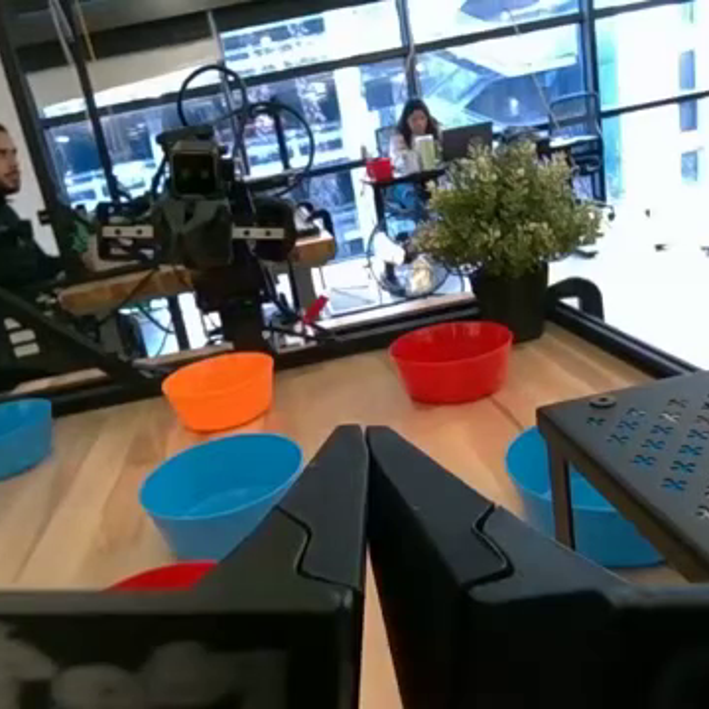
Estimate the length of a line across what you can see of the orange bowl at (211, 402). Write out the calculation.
Real span ~ 10.4 cm
Opposite edges: (173, 409), (273, 376)
Span in pixels = sqrt((273 - 173)**2 + (409 - 376)**2) = 105 px
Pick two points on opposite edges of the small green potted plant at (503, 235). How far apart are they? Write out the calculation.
Real span ~ 15.1 cm
Opposite edges: (473, 288), (547, 160)
Span in pixels = sqrt((547 - 473)**2 + (288 - 160)**2) = 148 px
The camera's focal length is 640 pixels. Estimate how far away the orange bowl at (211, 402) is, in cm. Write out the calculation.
Distance = focal length * real span / span in pixels = 640 * 10.4 / 105 = 63.4 cm
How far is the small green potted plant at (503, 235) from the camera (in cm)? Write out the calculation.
Distance = focal length * real span / span in pixels = 640 * 15.1 / 148 = 65.3 cm
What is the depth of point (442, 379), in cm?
58.7
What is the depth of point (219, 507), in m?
0.486
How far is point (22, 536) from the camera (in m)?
0.511
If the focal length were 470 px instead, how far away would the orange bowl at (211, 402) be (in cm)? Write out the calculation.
Distance = focal length * real span / span in pixels = 470 * 10.4 / 105 = 46.6 cm
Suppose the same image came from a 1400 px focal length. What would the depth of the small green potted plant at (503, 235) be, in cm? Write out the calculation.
Distance = focal length * real span / span in pixels = 1400 * 15.1 / 148 = 142.8 cm
